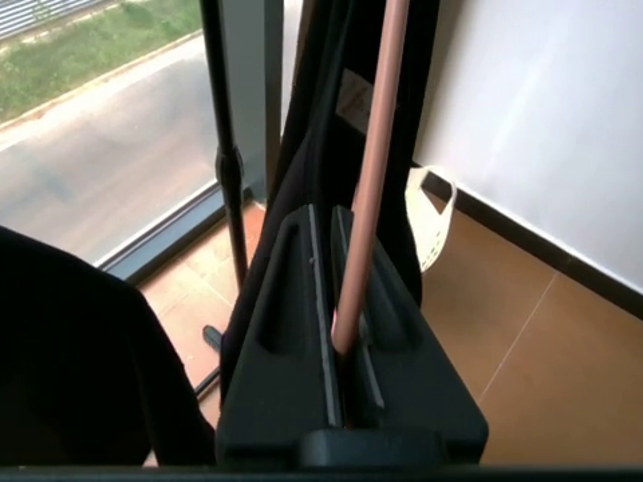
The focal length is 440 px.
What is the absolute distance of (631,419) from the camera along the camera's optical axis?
4.026 feet

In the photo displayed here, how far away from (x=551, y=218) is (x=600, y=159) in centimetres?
25.6

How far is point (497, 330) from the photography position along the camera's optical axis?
137.1 cm

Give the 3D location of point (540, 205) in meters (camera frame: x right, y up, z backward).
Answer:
(0.689, 0.112, -1.426)

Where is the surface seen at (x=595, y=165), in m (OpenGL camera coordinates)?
(0.747, 0.208, -1.240)

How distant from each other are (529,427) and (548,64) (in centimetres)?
95.3

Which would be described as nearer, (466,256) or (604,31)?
(604,31)

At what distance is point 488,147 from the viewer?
1.414 metres

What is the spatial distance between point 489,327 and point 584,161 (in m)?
0.546

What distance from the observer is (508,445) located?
3.806ft

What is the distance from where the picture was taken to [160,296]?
51.89 inches

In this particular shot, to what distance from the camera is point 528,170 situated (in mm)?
1375

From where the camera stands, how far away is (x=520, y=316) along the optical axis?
4.617 feet

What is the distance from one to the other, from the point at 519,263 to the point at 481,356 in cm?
40.7

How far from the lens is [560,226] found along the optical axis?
56.30 inches

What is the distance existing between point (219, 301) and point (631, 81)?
3.991ft

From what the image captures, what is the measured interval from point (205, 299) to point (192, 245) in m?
0.218

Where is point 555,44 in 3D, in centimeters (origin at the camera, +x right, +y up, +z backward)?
(57.7, 48.7, -111.5)

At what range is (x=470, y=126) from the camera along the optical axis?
55.25 inches

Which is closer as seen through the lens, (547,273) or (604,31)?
(604,31)
